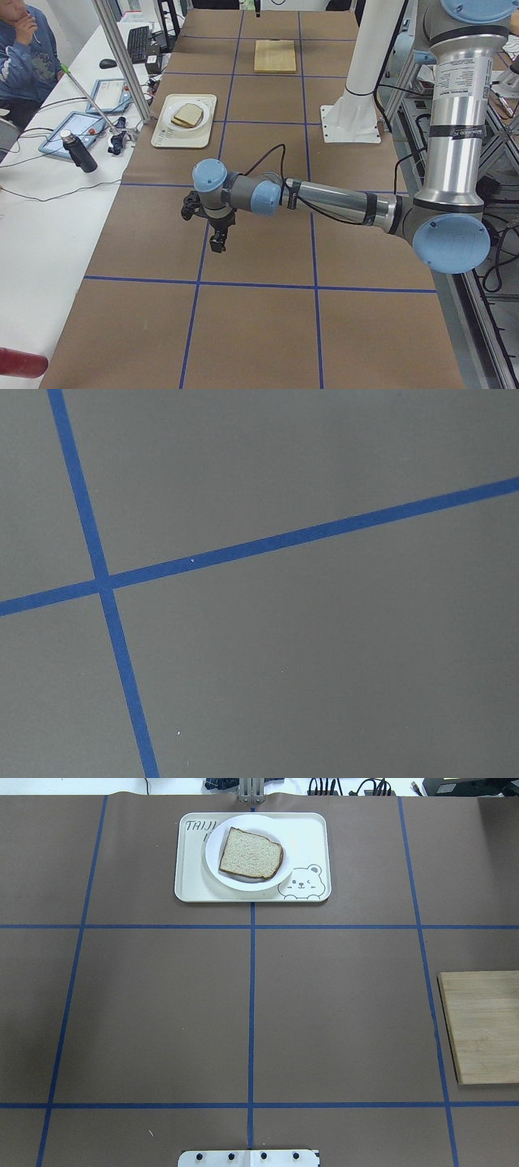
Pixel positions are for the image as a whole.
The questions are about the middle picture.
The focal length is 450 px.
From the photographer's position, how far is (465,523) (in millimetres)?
330

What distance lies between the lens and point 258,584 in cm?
32.3

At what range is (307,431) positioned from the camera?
1.057 feet

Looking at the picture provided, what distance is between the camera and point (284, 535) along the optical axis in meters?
0.323

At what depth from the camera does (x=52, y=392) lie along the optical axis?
31.2cm

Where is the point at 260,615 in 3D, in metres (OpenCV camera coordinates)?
(0.001, 0.023, 0.323)

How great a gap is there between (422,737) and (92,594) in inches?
10.34

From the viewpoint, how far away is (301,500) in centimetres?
32.3

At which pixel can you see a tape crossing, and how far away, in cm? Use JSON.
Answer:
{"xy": [104, 584], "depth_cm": 31.7}

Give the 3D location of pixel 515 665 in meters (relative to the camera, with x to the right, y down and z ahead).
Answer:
(0.189, 0.060, 0.334)

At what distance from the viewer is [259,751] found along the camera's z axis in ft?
1.068

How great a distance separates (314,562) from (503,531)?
0.139 metres

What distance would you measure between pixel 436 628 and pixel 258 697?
0.139 metres

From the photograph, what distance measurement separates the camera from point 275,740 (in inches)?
12.83

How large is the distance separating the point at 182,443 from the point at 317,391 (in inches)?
4.03
